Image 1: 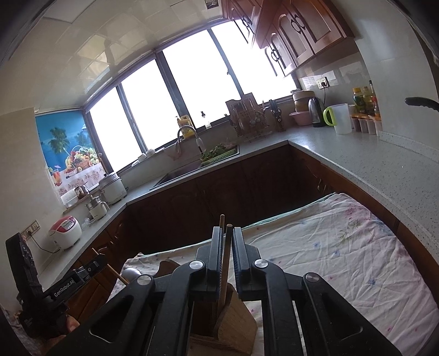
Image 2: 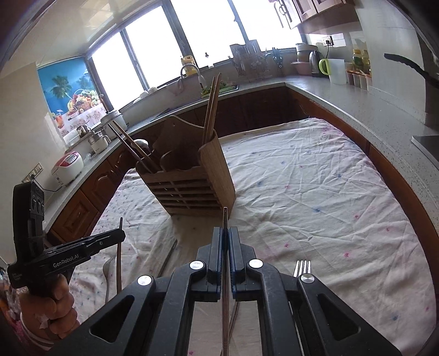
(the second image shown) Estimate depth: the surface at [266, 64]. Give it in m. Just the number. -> 1.16
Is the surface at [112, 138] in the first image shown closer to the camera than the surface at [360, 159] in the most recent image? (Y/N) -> N.
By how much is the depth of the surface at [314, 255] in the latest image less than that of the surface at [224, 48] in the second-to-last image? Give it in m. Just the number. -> 1.21
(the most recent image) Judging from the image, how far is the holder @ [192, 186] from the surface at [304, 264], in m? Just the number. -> 0.20
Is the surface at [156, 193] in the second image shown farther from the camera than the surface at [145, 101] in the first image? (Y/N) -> N.
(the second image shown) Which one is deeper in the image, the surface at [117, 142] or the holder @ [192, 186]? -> surface at [117, 142]
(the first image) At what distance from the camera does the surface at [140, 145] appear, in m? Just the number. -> 1.88
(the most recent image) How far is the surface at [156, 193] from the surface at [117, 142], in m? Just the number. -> 1.32
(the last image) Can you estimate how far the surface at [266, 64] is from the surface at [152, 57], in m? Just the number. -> 1.34
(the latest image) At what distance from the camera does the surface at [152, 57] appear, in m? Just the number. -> 1.44
